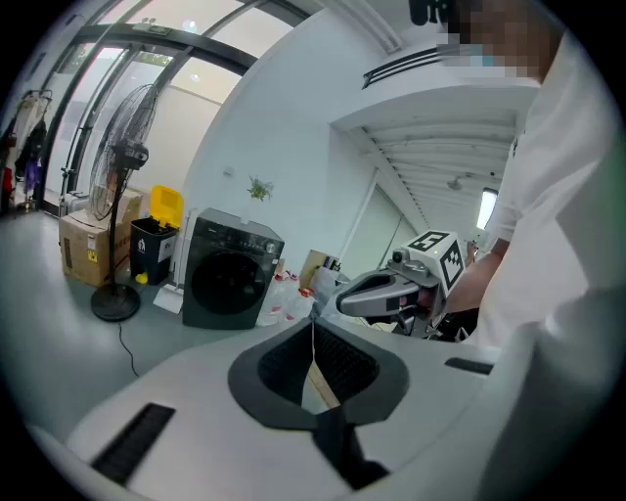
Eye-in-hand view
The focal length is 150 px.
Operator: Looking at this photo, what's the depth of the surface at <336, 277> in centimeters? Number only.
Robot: 240
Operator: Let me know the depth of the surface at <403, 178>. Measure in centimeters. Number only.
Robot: 253
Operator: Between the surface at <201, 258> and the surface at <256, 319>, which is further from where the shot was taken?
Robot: surface at <256, 319>
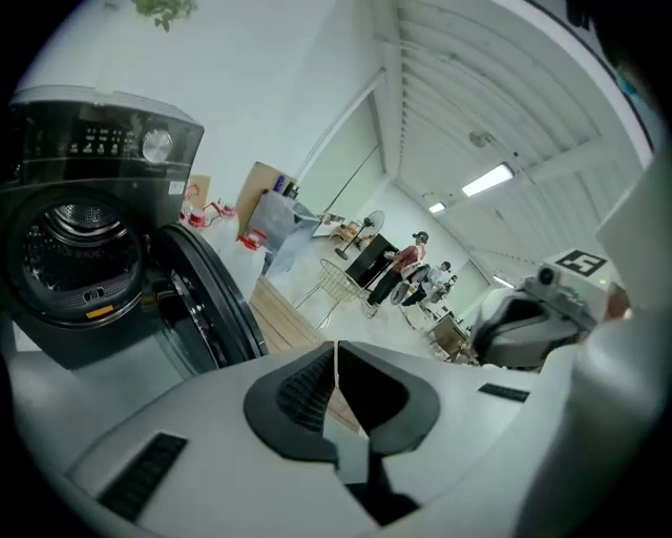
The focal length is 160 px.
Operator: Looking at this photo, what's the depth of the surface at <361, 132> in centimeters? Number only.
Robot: 217
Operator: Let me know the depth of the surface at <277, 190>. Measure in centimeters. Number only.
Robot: 149
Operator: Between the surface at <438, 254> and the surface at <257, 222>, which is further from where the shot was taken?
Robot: surface at <438, 254>
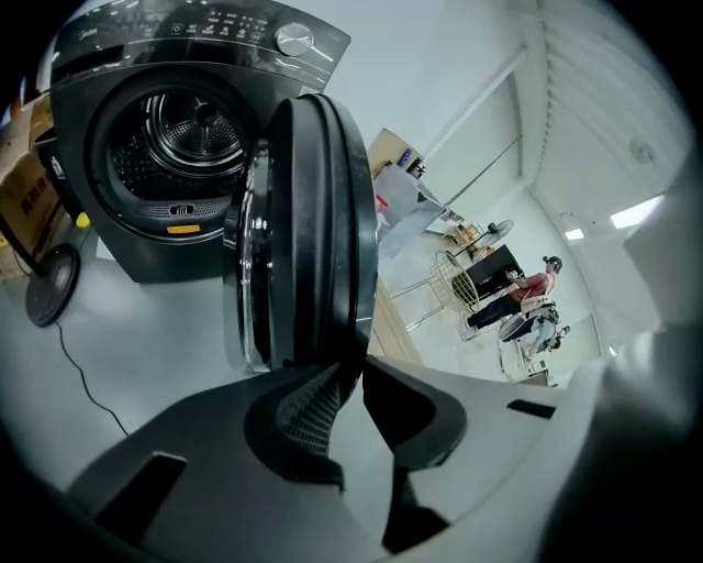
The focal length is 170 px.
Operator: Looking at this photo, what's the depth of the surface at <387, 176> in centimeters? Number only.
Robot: 128
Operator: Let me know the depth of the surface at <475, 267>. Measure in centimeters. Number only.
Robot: 226
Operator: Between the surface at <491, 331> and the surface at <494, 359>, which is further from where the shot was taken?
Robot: surface at <491, 331>
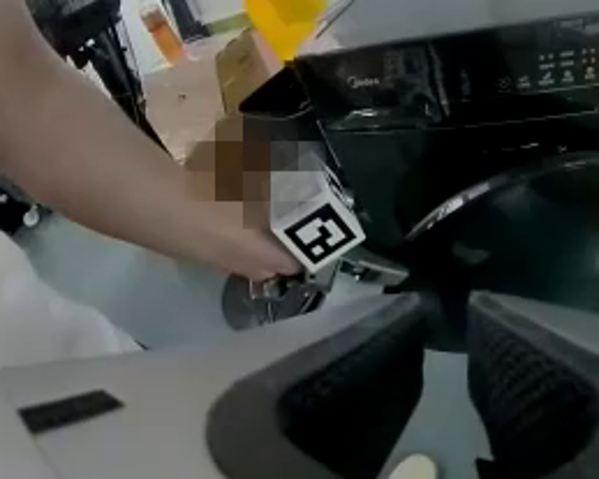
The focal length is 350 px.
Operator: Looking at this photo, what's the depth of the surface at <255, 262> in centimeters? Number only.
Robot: 38
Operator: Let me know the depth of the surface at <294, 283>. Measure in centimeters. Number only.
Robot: 40
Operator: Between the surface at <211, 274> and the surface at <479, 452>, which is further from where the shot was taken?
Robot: surface at <211, 274>
